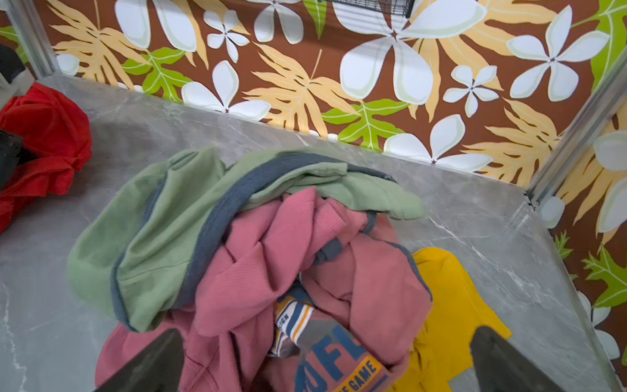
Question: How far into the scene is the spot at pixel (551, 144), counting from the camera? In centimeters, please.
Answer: Looks like 55.5 centimeters.

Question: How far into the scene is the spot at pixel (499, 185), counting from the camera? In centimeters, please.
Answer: Looks like 58.6 centimeters.

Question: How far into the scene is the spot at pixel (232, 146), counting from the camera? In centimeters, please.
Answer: Looks like 58.8 centimeters.

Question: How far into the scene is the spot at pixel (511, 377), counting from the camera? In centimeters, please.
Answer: Looks like 7.5 centimeters.

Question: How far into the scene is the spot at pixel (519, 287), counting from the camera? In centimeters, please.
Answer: Looks like 42.1 centimeters.

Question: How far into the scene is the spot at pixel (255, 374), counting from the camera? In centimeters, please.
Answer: Looks like 24.8 centimeters.

